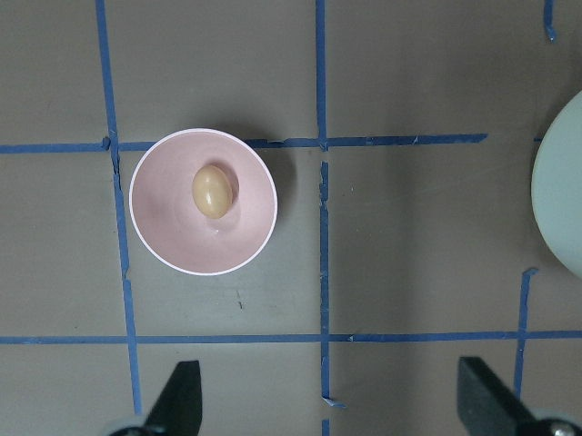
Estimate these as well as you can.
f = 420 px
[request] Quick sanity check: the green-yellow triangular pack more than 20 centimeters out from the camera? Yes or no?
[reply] I can't tell, because I don't see any green-yellow triangular pack.
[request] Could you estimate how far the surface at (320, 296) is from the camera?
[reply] 51 centimeters or so.
